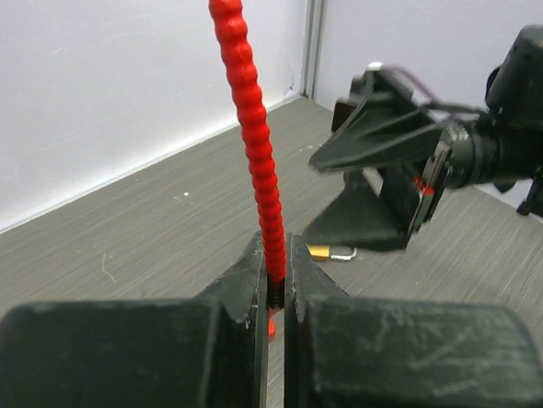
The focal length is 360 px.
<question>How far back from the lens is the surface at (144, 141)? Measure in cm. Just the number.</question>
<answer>65.3</answer>
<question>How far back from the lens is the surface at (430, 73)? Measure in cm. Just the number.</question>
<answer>65.3</answer>
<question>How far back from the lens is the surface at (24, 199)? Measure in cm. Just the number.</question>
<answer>55.6</answer>
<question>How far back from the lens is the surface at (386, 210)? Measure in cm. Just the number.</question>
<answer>28.4</answer>
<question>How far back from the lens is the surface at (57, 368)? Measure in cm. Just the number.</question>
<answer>3.2</answer>
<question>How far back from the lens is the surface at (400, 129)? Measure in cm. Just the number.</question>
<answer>23.1</answer>
